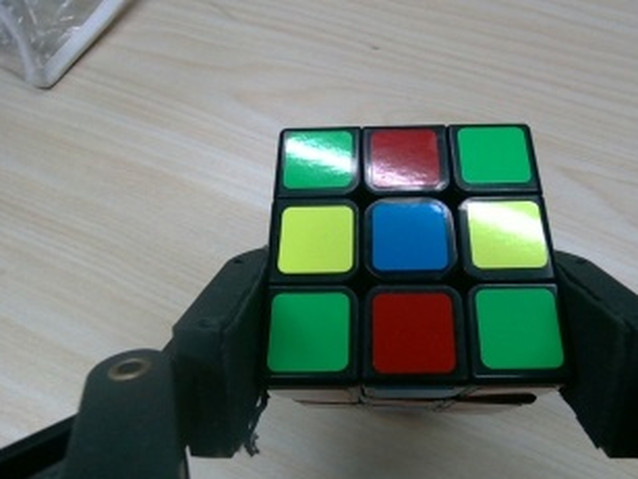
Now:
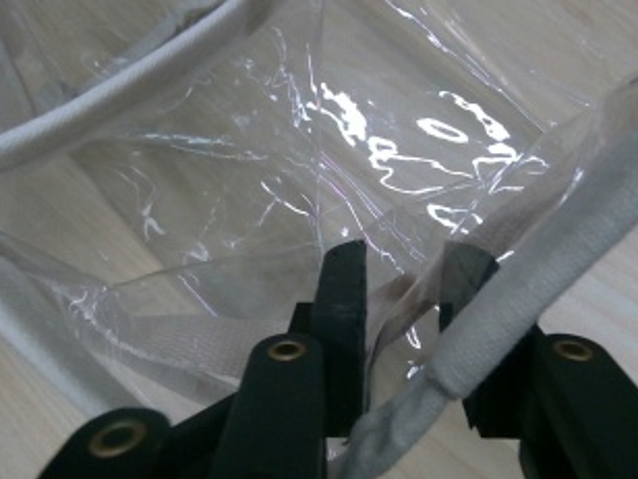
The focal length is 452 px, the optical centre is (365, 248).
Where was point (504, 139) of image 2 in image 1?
out of view
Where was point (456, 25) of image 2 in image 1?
out of view
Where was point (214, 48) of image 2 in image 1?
out of view
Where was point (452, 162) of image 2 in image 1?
out of view
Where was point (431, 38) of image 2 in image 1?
out of view
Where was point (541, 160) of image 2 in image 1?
out of view
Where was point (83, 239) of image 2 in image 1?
out of view
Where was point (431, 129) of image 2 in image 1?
out of view
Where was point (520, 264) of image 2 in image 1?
out of view
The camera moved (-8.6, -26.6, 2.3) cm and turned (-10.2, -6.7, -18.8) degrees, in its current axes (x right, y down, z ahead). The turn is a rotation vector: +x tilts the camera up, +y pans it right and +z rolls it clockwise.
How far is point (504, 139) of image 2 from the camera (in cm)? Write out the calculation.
Same point in image 1: out of view, so can't triangulate
Depth ≈ 24.1 cm
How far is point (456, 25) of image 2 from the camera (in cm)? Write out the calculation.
Same point in image 1: out of view, so can't triangulate
Depth ≈ 26.3 cm
